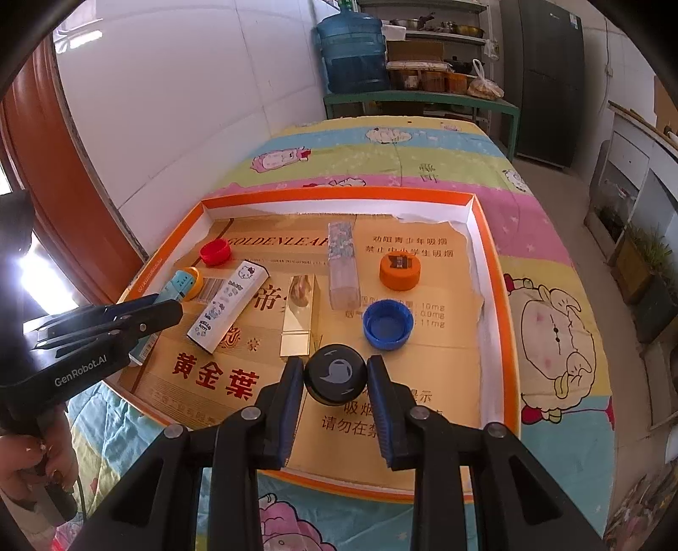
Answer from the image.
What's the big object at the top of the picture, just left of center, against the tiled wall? It's a large blue water cooler bottle.
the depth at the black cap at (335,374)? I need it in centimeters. 11.1
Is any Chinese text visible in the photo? Yes, on the cardboard.
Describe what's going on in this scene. A hand-held gripper is reaching over a shallow white tray with an orange rim, lined with printed cardboard and holding several small caps and boxes. The tray sits on a table with a colorful striped cartoon tablecloth. Behind it are a large water bottle, some shelves and a tall dark cabinet or fridge.
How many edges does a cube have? A cube has 12 edges.
